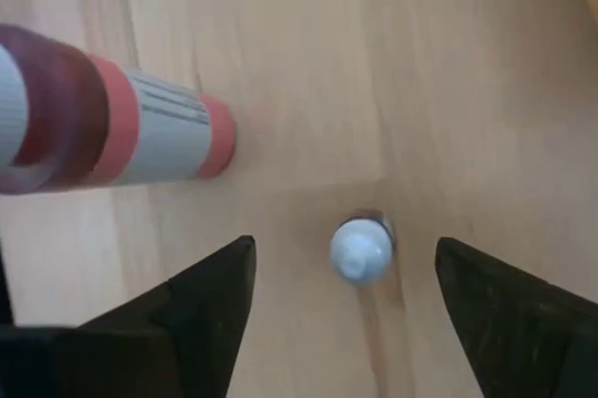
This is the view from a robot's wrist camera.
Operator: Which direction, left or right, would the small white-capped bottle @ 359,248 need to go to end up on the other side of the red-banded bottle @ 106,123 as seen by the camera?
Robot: left
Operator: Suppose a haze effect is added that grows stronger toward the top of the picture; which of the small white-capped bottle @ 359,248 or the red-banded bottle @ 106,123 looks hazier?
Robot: the red-banded bottle
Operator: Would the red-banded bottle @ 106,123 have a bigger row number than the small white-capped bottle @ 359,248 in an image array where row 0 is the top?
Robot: no
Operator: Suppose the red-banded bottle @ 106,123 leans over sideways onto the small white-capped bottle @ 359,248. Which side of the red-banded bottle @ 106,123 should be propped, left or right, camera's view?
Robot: right
